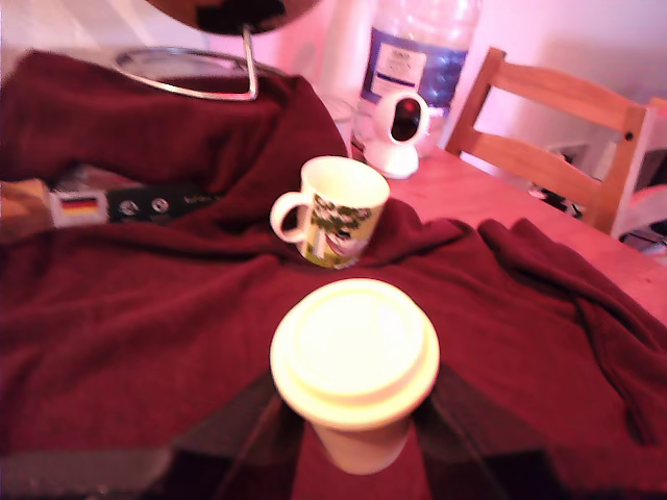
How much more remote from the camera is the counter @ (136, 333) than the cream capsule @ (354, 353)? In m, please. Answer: 0.232 m
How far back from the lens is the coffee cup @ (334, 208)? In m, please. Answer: 0.405 m
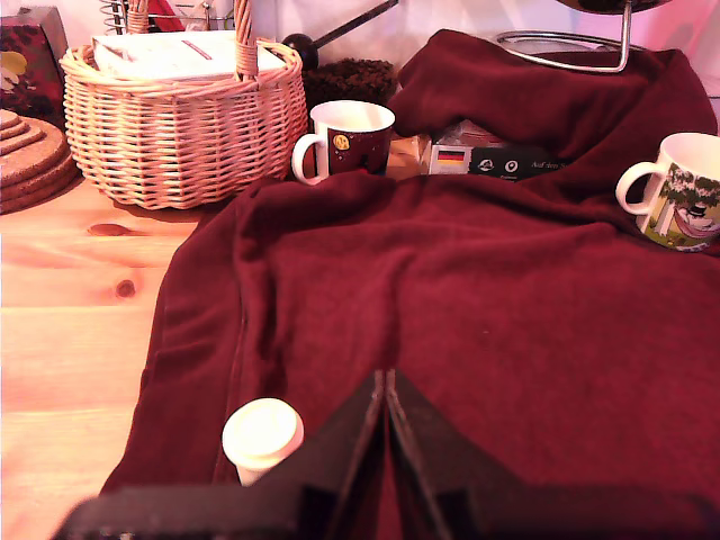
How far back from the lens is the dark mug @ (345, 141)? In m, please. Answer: 0.461 m
